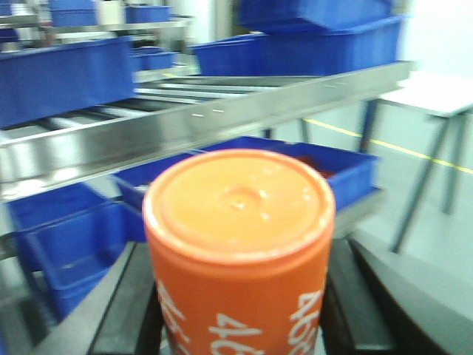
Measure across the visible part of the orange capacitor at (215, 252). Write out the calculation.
True span: about 4.2 cm
Endpoints: (150, 252), (329, 252)
Span in pixels = 329 - 150 = 179 px
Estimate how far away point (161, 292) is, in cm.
8.8
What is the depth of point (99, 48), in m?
0.97
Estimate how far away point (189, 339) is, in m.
0.09
